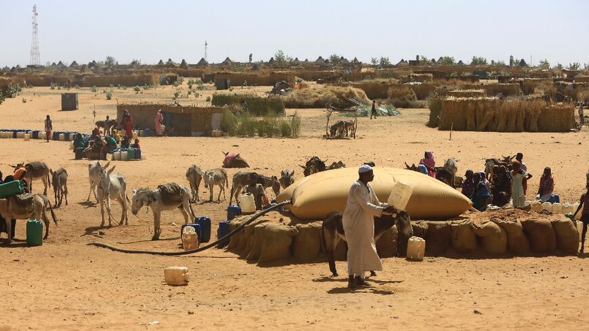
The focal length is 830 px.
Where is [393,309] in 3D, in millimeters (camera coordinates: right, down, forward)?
(1097, 1598, 9188)

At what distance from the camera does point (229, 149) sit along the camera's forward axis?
29.3 m

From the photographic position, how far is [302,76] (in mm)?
78375

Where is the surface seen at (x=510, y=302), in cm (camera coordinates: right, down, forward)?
(245, 156, 939)

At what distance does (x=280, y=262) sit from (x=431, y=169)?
6.93 m

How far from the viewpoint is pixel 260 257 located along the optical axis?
1273 centimetres

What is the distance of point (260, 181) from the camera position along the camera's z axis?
18.4 meters

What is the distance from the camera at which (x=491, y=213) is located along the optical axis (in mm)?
13867

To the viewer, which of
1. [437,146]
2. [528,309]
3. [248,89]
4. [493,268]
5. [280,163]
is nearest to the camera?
[528,309]

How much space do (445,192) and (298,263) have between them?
2.65m

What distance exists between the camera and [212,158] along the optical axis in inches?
1051

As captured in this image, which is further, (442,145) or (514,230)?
(442,145)

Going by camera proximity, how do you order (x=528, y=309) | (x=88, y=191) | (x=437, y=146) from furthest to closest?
(x=437, y=146) → (x=88, y=191) → (x=528, y=309)

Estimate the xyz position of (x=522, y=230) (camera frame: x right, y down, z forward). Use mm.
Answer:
(3560, 1016, 12898)

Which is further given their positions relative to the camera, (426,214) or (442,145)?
(442,145)

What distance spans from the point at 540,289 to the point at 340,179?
406 centimetres

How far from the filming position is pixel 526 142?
104 feet

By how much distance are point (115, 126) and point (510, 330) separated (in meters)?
27.5

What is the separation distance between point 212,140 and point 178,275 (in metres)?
20.9

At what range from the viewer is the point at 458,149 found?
1139 inches

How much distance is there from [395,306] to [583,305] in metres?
2.07

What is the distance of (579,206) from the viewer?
13.8m

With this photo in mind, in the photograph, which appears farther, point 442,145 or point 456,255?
point 442,145
